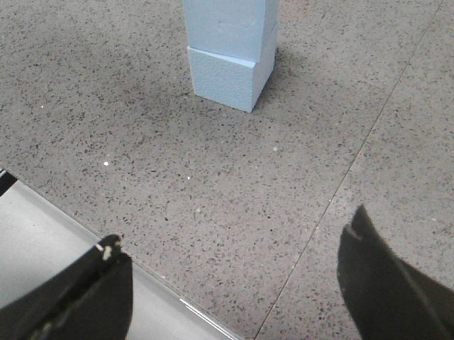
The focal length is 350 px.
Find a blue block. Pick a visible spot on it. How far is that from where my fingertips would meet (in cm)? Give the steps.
Where the fingertips would meet: at (233, 257), depth: about 11.7 cm
Blue block: at (232, 81), depth: about 30.0 cm
Forward = object depth - fingertip depth = 30.0 - 11.7 = 18.3 cm
Right of the fingertips: about 0.4 cm
Down from the fingertips: about -10.1 cm
Straight-line distance = sqrt(forward^2 + right^2 + down^2) = sqrt(18.3^2 + 0.4^2 + (-10.1)^2) = 20.9 cm
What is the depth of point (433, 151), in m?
0.30
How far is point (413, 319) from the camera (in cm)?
7.2
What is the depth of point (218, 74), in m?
0.30
